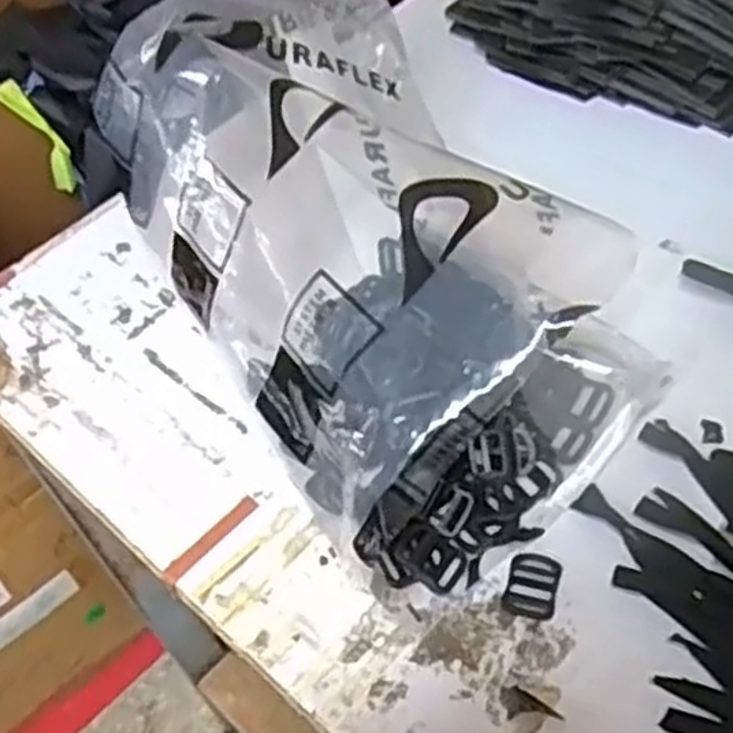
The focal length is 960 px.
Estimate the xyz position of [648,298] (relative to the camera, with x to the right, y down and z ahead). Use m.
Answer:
(0.173, -0.042, 0.585)

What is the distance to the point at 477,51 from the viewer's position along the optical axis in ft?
2.462

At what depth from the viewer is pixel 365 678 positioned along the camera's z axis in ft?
1.541

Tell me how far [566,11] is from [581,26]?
15 mm

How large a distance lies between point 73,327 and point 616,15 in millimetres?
414

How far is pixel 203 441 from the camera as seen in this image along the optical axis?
22.31 inches

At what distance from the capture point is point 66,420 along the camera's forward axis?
58.9 cm

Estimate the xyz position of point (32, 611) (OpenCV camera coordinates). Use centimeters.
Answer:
(-36.3, 26.7, 105.9)

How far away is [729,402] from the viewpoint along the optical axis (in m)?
0.542

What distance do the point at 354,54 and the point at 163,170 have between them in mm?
169

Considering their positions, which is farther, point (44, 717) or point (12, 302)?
point (44, 717)

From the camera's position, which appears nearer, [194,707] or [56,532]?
[56,532]

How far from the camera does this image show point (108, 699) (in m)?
1.210

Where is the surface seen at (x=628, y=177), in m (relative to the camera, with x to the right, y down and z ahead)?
(0.180, -0.130, 0.657)

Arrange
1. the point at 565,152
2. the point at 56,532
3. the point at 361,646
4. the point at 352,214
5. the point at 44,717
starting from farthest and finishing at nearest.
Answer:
the point at 44,717
the point at 56,532
the point at 565,152
the point at 352,214
the point at 361,646

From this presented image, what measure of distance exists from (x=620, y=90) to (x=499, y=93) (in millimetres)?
88

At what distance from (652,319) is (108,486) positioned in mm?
335

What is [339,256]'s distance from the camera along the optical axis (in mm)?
616

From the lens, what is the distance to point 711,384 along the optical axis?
54.9cm

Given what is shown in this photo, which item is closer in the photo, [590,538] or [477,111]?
[590,538]

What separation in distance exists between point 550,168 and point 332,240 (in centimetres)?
16.5

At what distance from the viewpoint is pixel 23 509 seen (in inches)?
38.54

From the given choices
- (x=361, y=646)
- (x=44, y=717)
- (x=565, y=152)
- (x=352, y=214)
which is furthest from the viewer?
(x=44, y=717)
